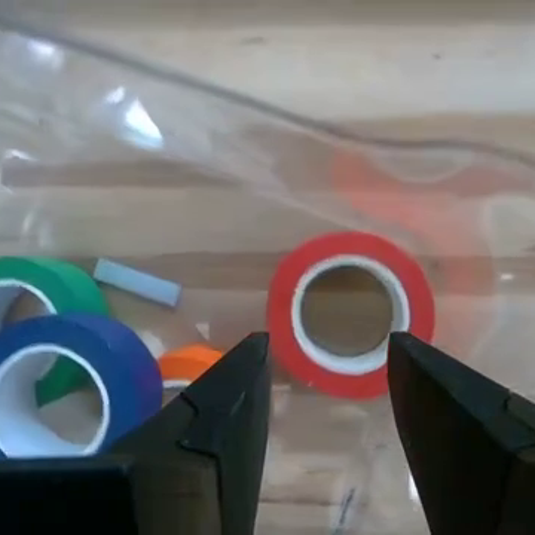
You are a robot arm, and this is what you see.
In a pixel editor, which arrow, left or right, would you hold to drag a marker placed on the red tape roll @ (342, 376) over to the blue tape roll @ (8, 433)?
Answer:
Left.
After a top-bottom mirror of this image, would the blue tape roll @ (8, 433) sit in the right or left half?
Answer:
Left.
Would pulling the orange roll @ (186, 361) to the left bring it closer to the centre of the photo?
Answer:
No.
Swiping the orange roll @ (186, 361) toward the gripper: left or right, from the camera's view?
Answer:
Right.
